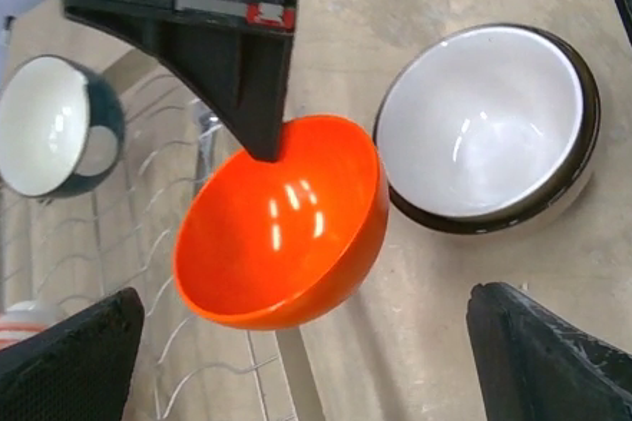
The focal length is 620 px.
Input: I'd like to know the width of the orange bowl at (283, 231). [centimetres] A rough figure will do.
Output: 11 cm
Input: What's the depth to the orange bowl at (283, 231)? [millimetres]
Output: 322 mm
